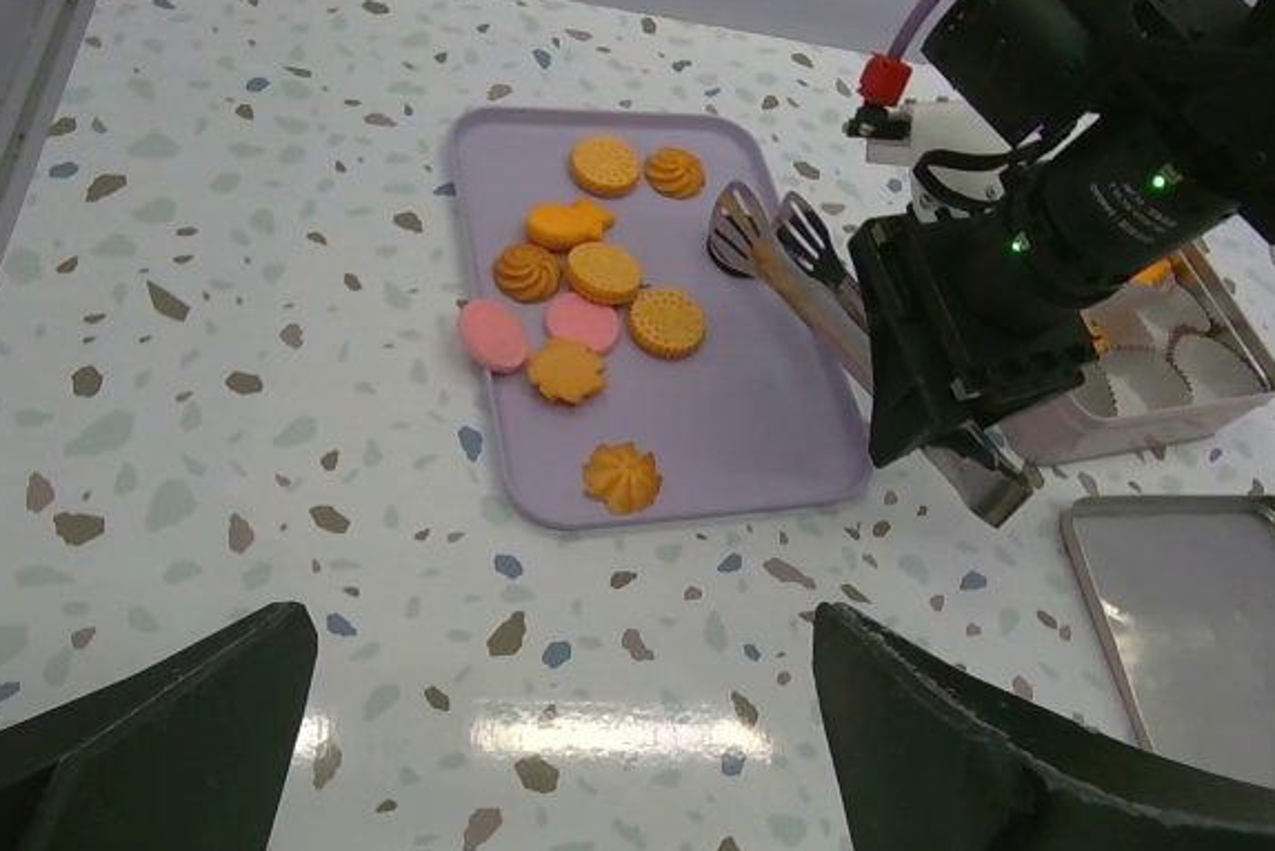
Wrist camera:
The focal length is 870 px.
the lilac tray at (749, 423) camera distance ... 51.4 centimetres
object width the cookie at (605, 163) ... 4.5 centimetres
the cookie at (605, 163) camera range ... 57.2 centimetres
